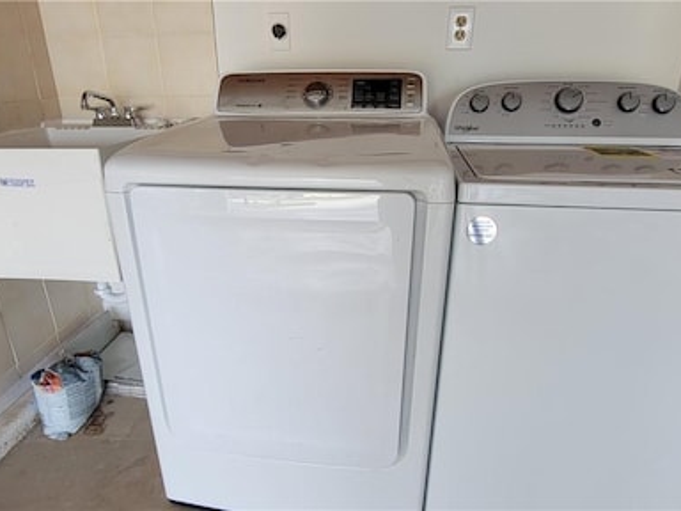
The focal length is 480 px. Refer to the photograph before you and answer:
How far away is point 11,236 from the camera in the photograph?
1.19 meters

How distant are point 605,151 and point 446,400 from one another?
0.67 m

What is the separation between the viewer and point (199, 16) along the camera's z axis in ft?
5.07

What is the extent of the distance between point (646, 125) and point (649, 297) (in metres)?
0.61

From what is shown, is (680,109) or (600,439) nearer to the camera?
(600,439)

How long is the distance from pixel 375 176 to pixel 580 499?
0.88 meters

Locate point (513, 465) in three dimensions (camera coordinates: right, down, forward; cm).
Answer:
(38, 46, 107)

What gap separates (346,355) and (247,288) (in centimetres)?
24

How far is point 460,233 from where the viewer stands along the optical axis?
33.3 inches

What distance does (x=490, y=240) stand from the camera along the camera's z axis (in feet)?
2.77

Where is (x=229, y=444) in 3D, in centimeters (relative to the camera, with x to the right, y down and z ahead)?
(-26, 44, 112)

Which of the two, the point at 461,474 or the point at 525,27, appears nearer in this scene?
the point at 461,474

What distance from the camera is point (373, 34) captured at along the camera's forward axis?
152 cm

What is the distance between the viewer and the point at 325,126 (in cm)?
119

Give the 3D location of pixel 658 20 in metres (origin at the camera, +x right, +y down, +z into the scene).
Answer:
(0.93, -0.69, 1.44)

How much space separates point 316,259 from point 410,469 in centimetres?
56

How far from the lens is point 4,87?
4.80ft

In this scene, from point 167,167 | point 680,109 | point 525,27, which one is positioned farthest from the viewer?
point 525,27

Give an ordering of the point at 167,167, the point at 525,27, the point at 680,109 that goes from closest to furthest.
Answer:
1. the point at 167,167
2. the point at 680,109
3. the point at 525,27

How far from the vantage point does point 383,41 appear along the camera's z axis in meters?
1.52

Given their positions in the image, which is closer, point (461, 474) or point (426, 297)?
point (426, 297)

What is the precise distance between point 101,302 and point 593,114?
6.15ft

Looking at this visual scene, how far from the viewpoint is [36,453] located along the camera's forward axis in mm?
1455
